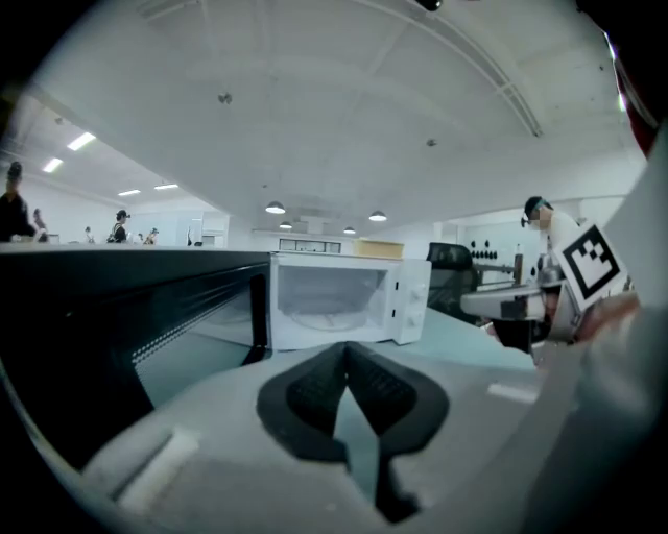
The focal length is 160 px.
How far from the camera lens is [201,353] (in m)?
0.12

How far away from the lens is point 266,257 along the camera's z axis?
290 mm

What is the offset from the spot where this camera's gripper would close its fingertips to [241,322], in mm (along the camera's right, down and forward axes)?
(-164, 40, 112)

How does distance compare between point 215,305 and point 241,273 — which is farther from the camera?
point 241,273

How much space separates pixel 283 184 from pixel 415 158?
3.48 metres

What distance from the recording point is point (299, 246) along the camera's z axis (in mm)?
6678

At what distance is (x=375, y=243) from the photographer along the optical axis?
45.8 centimetres

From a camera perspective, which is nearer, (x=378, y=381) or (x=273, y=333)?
(x=378, y=381)

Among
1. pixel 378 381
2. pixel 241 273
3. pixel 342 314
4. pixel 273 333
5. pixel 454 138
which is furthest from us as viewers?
pixel 454 138

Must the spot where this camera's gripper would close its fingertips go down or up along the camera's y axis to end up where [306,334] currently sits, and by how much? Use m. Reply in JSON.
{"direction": "down", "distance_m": 0.124}

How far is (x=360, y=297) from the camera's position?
57.7cm

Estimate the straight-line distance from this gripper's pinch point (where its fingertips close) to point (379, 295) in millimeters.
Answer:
363

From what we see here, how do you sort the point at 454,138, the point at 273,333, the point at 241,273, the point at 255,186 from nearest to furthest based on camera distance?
the point at 241,273
the point at 273,333
the point at 454,138
the point at 255,186

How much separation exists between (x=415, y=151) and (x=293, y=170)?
2.85 metres

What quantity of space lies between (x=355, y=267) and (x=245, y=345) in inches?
11.28

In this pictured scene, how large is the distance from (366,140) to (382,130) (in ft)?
1.28

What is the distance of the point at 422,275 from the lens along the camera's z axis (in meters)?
0.41

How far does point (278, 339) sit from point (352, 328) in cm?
20.5

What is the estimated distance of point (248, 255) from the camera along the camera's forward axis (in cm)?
20.9

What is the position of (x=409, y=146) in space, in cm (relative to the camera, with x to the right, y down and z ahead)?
(128.2, -216.5, 233.7)

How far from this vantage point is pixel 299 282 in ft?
2.02

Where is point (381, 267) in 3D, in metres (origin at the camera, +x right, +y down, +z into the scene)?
(0.111, 0.006, 0.406)

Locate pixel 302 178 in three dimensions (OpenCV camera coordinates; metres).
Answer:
(-1.016, -2.375, 3.962)

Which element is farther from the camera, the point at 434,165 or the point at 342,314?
the point at 434,165

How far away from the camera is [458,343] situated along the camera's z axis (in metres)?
0.41

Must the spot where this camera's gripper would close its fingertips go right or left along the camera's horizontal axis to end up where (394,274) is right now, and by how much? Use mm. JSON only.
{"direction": "right", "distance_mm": 142}

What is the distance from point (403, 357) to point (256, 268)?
0.25 metres
